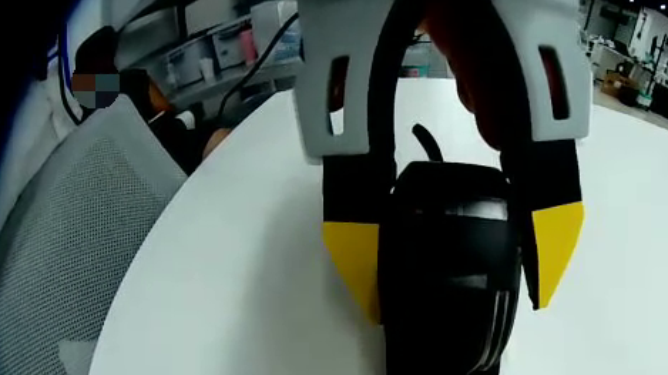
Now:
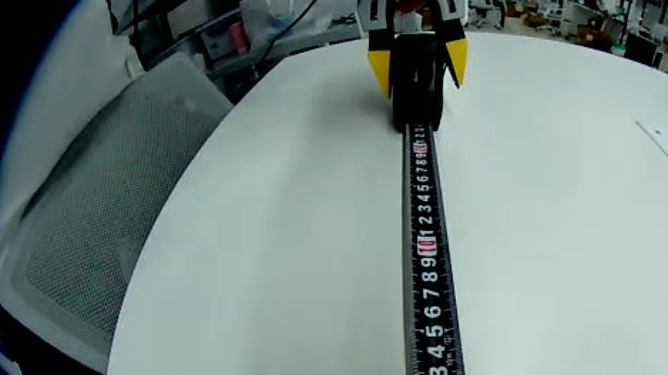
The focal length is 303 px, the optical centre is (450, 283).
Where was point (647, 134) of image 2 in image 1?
out of view
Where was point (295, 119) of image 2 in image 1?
[233, 267]
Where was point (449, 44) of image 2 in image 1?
[535, 220]
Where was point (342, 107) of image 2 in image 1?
[305, 262]
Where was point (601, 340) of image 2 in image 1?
out of view
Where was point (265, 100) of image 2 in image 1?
[216, 186]
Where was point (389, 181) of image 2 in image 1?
out of view
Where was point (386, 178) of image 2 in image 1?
out of view
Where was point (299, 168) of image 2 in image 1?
out of view
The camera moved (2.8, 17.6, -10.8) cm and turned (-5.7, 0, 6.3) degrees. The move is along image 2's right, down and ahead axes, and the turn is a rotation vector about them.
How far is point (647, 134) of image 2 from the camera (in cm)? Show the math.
Match in image 1: out of view, so can't triangulate
Depth: about 28.9 cm
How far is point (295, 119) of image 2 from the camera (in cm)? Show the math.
Match in image 1: (233, 267)
Lens distortion: too large to triangulate
Depth: about 27.4 cm
